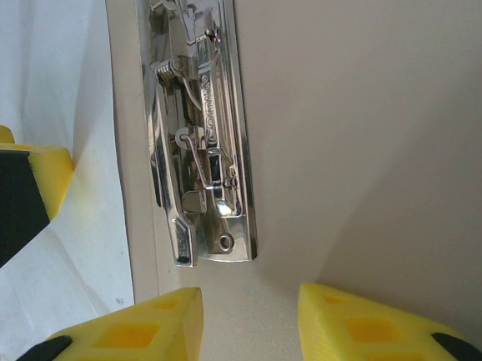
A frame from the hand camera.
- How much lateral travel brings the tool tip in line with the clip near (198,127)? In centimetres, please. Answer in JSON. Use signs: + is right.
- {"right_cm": -1.7}
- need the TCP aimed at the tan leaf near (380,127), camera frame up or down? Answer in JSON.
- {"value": "up"}
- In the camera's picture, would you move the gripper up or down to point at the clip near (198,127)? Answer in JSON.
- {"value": "up"}
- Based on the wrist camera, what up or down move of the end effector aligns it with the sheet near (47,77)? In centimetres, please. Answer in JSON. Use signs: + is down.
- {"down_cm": -4.4}
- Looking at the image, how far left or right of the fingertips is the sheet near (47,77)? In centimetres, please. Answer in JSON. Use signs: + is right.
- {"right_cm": -11.9}
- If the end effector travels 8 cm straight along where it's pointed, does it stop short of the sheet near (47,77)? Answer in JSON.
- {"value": true}
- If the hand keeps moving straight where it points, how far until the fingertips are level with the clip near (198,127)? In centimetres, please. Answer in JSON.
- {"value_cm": 3.4}
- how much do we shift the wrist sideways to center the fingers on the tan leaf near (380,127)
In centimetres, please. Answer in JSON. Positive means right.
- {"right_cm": 3.1}
